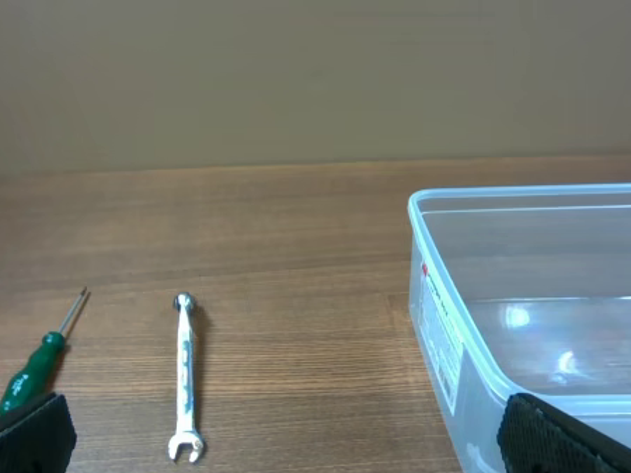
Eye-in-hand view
If the image were mirrored left to right before planning, on which side, right or left, would the green-handled screwdriver at [28, 383] appear?
Right
If the picture were reflected across its vertical centre line, is the wrench at [187, 435] then to the right or left of the green-handled screwdriver at [28, 383]?
Left
